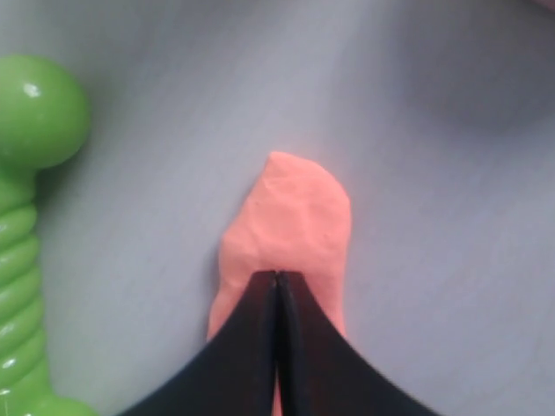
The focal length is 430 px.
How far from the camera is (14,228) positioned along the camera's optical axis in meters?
0.119

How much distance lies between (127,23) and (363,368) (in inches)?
4.32

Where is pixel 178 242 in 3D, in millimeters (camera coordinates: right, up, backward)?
(-30, -10, -131)

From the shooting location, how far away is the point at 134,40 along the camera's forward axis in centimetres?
12.4

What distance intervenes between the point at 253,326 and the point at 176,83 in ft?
0.243

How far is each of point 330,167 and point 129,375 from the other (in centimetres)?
9.0

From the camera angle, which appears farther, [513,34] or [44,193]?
[44,193]

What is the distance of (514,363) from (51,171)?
0.146 m

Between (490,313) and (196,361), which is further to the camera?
(490,313)

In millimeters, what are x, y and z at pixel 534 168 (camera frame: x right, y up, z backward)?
(68, 11, -116)

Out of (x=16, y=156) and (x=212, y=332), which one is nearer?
(x=16, y=156)

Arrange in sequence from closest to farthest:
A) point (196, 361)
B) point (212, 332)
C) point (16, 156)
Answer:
point (196, 361)
point (16, 156)
point (212, 332)

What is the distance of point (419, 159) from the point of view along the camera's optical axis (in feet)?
0.391

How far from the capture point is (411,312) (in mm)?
126

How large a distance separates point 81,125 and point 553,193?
12.7 cm

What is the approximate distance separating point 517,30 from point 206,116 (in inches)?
3.39

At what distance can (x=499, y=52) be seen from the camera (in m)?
0.113

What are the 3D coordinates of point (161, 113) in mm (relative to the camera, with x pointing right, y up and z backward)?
(-34, 28, -126)

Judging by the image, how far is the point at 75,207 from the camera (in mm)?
133

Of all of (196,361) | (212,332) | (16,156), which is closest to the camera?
(196,361)

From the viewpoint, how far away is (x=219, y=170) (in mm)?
126

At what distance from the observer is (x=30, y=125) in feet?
0.341

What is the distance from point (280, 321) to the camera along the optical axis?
98 millimetres
